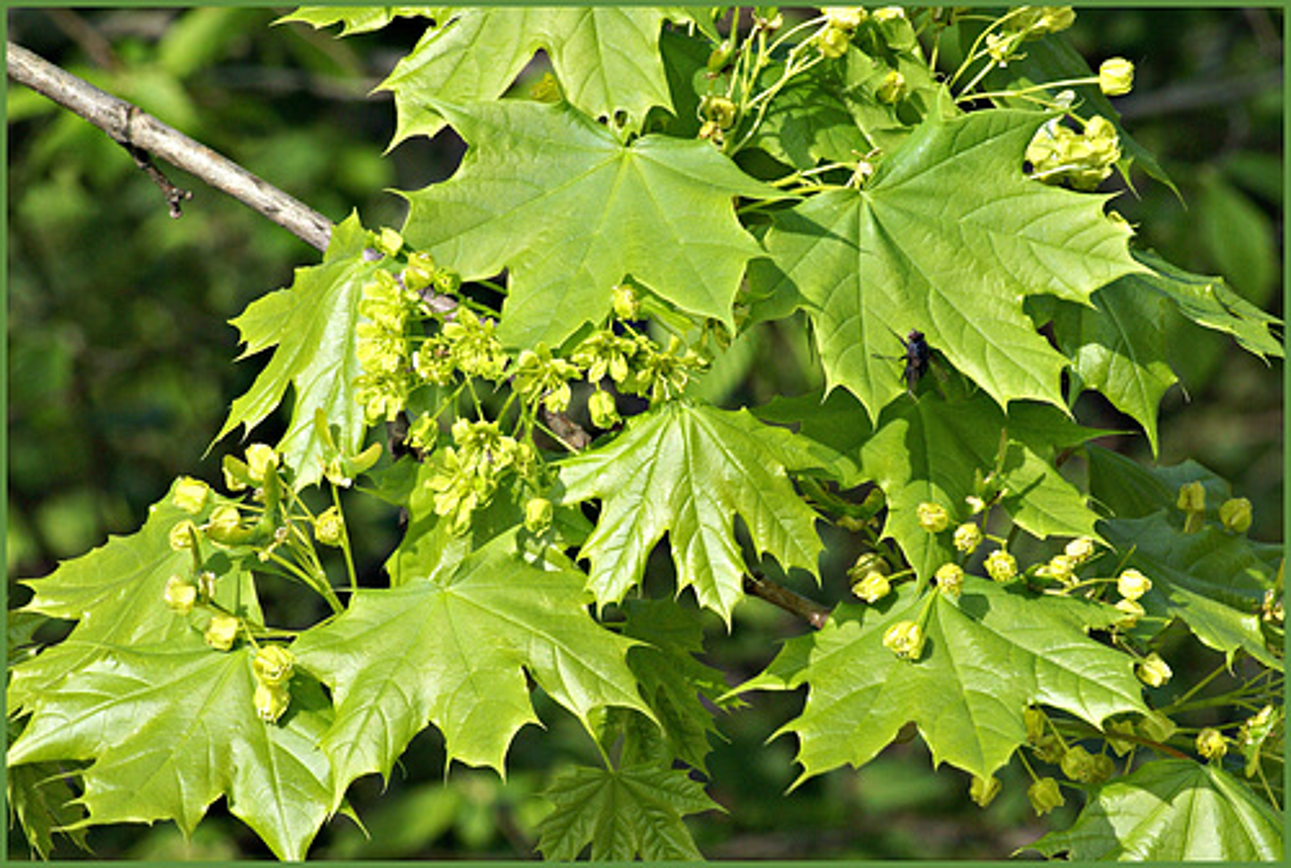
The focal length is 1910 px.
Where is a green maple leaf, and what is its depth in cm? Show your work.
Location: (951, 675)
Endpoints: (744, 685), (1132, 660)
Apparent size = √((1132 − 744)² + (685 − 660)²) = 389 px
Physical size ≈ 10.4 cm
Distance = focal length × physical size / apparent size = 1910 × 10.4 / 389 = 51.1 cm
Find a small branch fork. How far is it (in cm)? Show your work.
Location: (272, 205)
Endpoints: (9, 42), (822, 616)
Apparent size = √((822 − 9)² + (616 − 42)²) = 995 px
Physical size ≈ 32.7 cm
Distance = focal length × physical size / apparent size = 1910 × 32.7 / 995 = 62.8 cm
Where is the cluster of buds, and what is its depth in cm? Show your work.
Location: (1075, 153)
Endpoints: (1028, 158), (1119, 148)
Apparent size = √((1119 − 1028)² + (158 − 148)²) = 92 px
Physical size ≈ 2.5 cm
Distance = focal length × physical size / apparent size = 1910 × 2.5 / 92 = 51.9 cm
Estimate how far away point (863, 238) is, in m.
0.511
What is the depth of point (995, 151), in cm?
51.5
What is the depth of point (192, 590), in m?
0.515
